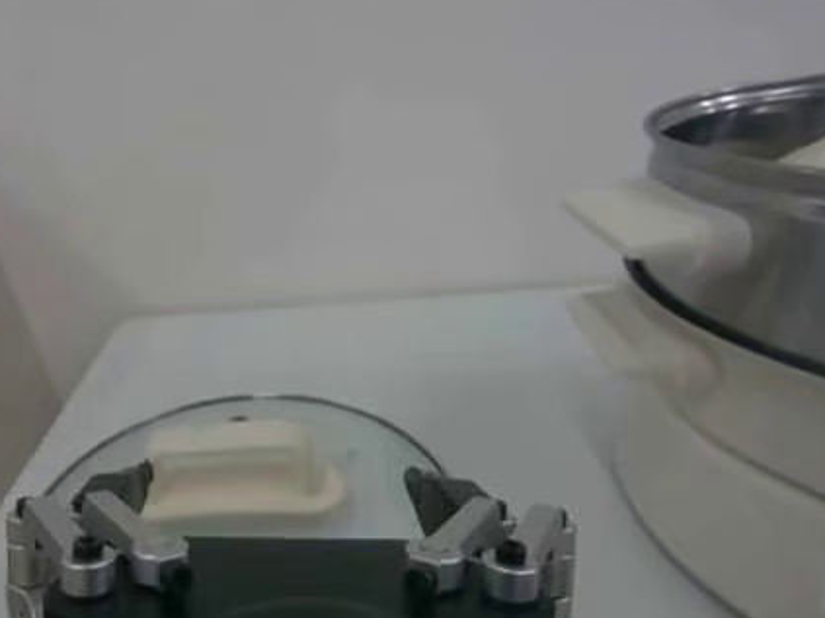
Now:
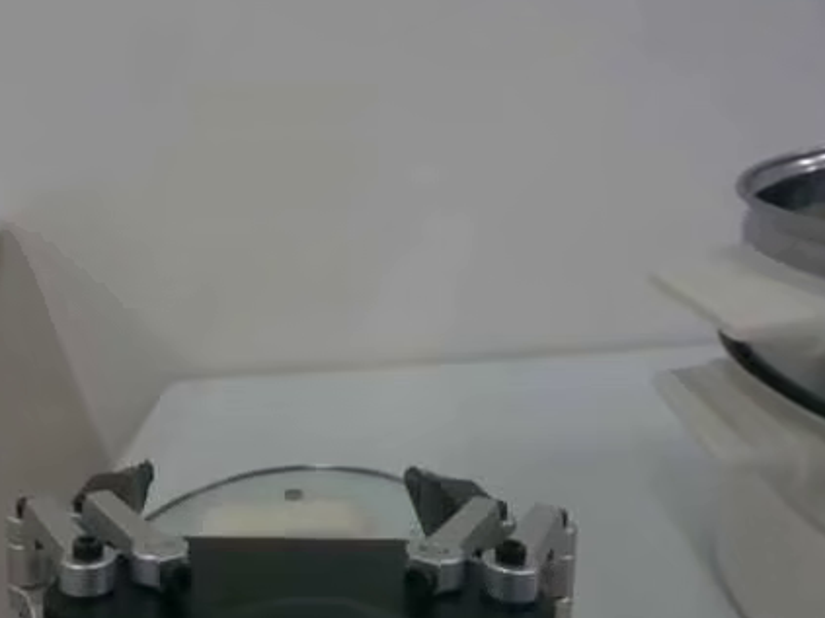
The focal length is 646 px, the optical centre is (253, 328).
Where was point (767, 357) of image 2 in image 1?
[655, 272]
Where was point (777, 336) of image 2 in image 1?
[663, 253]
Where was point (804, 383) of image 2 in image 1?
[682, 295]
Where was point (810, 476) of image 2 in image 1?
[686, 380]
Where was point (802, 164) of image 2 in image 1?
[703, 106]
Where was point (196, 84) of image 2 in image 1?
[142, 18]
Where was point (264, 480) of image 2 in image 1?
[210, 409]
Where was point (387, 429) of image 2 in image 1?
[329, 361]
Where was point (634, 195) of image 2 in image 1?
[566, 138]
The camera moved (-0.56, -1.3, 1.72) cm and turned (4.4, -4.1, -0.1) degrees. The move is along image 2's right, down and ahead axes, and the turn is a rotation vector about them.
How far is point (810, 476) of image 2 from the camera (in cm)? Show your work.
Same point in image 1: (686, 380)
Lens distortion: small
Without the rotation = (686, 380) rotated by (-4.4, 4.1, 0.1) degrees = (761, 435)
Parallax in x = 761 − 810 = -49 px
Pixels from centre = 761 − 253 = 508 px
Depth = (focal length × move right − pixels from centre × move ahead) / parallax = (646 × (-0.56) − 508 × 1.72) / (-49) = (-361.76 − 873.76) / (-49) = -1235.52 / (-49) = 25.2 cm
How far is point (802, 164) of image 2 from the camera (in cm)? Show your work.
Same point in image 1: (703, 106)
Lens distortion: small
Without the rotation = (703, 106) rotated by (-4.4, 4.1, 0.1) degrees = (764, 151)
Parallax in x = 764 − 802 = -38 px
Pixels from centre = 764 − 253 = 511 px
Depth = (focal length × move right − pixels from centre × move ahead) / parallax = (646 × (-0.56) − 511 × 1.72) / (-38) = (-361.76 − 878.92) / (-38) = -1240.68 / (-38) = 32.6 cm
